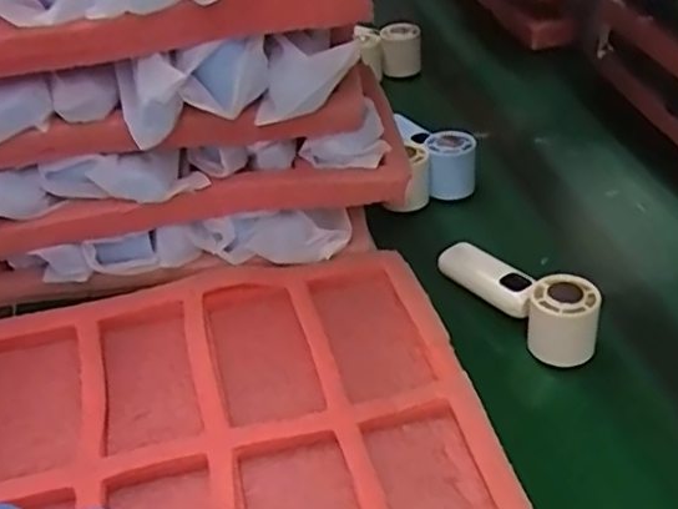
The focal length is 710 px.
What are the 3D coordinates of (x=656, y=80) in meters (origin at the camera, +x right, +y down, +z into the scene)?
(0.396, -0.217, 0.888)

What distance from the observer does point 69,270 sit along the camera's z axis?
607 mm

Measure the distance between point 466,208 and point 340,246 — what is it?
0.174 metres

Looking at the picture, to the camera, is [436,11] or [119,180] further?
[436,11]

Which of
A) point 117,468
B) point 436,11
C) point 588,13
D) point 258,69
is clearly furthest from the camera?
point 436,11

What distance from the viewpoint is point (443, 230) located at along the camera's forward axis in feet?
2.388

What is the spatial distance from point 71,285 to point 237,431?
0.715ft

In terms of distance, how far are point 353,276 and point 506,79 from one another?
0.664 m

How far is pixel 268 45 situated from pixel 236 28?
0.138 ft

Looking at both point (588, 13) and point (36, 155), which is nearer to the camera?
point (36, 155)

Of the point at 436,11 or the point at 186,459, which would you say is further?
the point at 436,11

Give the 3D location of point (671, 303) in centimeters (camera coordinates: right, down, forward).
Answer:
(34.2, 5.1, 73.4)

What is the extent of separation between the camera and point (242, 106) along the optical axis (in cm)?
54.9

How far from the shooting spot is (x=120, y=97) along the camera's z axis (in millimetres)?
534

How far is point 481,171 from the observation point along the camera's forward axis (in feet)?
2.496

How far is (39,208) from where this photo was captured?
56.6 centimetres

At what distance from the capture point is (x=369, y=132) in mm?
623

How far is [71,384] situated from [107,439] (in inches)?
2.90

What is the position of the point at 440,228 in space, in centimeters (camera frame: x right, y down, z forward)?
(10.5, -2.6, 73.1)

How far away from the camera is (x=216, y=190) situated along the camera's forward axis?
587mm

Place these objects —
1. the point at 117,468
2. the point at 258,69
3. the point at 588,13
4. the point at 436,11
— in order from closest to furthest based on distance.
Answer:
the point at 117,468 → the point at 258,69 → the point at 588,13 → the point at 436,11

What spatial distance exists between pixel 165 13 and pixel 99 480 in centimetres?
32.2

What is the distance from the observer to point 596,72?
1020 millimetres
